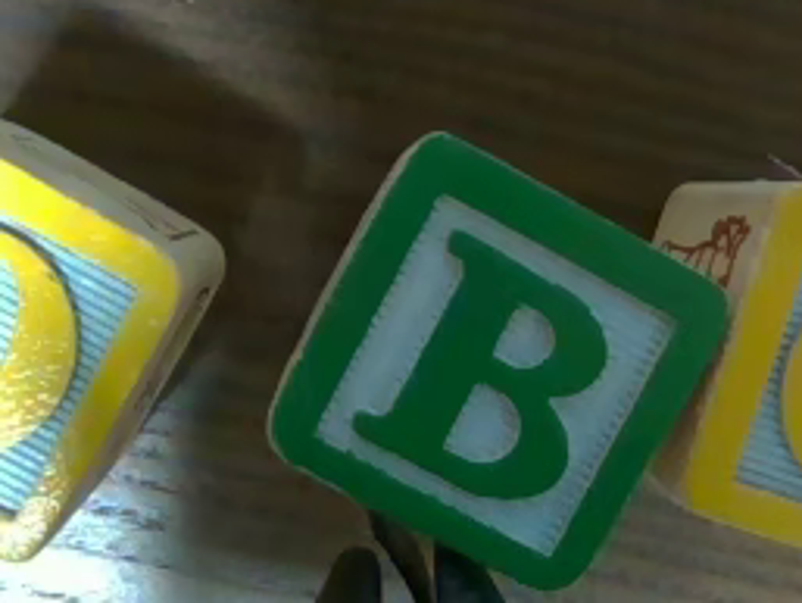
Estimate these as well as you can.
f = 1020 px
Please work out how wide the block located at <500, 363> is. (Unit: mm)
Somewhere near 29 millimeters.
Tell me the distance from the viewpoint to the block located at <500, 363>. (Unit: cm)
The block located at <500, 363> sits about 8.0 centimeters away.
